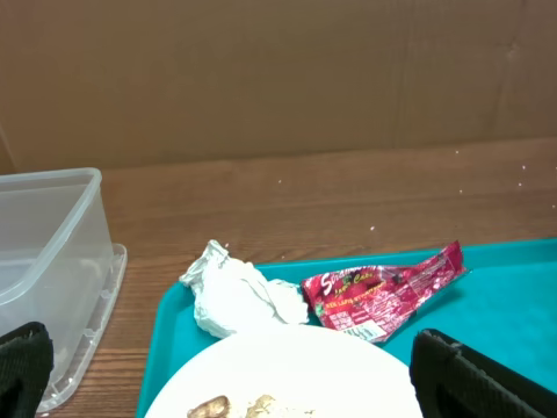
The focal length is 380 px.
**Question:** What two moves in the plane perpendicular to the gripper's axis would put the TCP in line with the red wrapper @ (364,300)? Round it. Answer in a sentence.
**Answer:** The in-plane displacement from the gripper axis to the red wrapper @ (364,300) amounts to 4 in to the right and 5 in down.

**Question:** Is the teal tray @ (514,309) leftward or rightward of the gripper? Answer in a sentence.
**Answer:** For alignment with the teal tray @ (514,309), the direction of travel is right.

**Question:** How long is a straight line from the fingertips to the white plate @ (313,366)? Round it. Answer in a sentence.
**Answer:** Measured at the fingertips, my distance to the white plate @ (313,366) is 7 in.

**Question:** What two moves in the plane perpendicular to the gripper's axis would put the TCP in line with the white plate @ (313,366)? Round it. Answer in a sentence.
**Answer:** The alignment correction needed for the white plate @ (313,366) in gripper coordinates is 2 in to the right and 5 in down.

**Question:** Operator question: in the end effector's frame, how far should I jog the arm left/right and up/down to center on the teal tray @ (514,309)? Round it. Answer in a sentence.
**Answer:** The sideways and vertical offset from the gripper's axis to the teal tray @ (514,309) is 9 in to the right and 5 in down.

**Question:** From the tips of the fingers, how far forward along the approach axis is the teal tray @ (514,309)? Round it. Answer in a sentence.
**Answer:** Moving straight along its axis, the tool tip reaches the level of the teal tray @ (514,309) after 6 in.

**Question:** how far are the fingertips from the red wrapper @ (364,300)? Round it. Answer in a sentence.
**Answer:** From the end effector fingertips to the red wrapper @ (364,300) it is 9 in.

